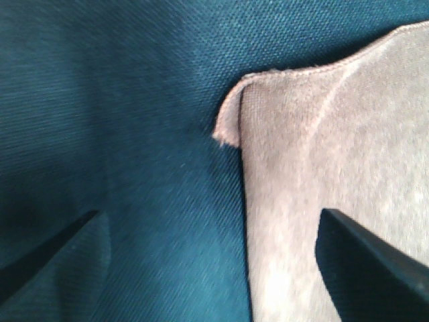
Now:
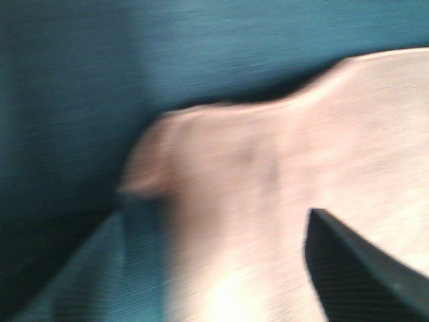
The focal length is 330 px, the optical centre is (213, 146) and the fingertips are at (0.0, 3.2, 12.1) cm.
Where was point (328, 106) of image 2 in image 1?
[372, 71]
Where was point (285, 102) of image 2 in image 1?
[336, 66]
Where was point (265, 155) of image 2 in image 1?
[314, 113]
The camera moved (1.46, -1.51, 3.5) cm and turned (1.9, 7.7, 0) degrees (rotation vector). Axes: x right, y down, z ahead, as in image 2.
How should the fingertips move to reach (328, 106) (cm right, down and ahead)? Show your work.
Match in image 1: (372, 71)
Lens distortion: small
With the camera's turn undone = (372, 71) rotated by (-1.9, -7.7, 0) degrees = (320, 86)
Parallax in y = 86 - 106 = -20 px
Pixels from centre = 86 - 146 = -60 px
Depth = (focal length * move down - pixels from centre * move ahead) / parallax = (330 * (-1.51) - (-60) * 3.5) / (-20) = (-498.3 - (-210)) / (-20) = -288.3 / (-20) = 14.4 cm
Right of the camera = (x - centre x) * depth / focal length = (328 - 213) * 14.4 / 330 = 5.0 cm
Down from the camera = (y - centre y) * depth / focal length = (106 - 146) * 14.4 / 330 = -1.7 cm
From the fingertips = (right, down, depth) - fingertips = (5.0, -1.7, 14.4) - (0.0, 3.2, 12.1) = (5.0, -4.9, 2.3) cm
Between the fingers? no
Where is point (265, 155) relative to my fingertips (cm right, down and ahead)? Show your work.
Match in image 1: (314, 113)
Lens distortion: small
With the camera's turn undone = (314, 113) rotated by (-1.9, -7.7, 0) degrees = (267, 125)
Parallax in y = 125 - 155 = -30 px
Pixels from centre = 125 - 146 = -21 px
Depth = (focal length * move down - pixels from centre * move ahead) / parallax = (330 * (-1.51) - (-21) * 3.5) / (-30) = (-498.3 - (-73.5)) / (-30) = -424.8 / (-30) = 14.2 cm
Right of the camera = (x - centre x) * depth / focal length = (265 - 213) * 14.2 / 330 = 2.2 cm
Down from the camera = (y - centre y) * depth / focal length = (155 - 146) * 14.2 / 330 = 0.4 cm
From the fingertips = (right, down, depth) - fingertips = (2.2, 0.4, 14.2) - (0.0, 3.2, 12.1) = (2.2, -2.8, 2.1) cm
Between the fingers? no
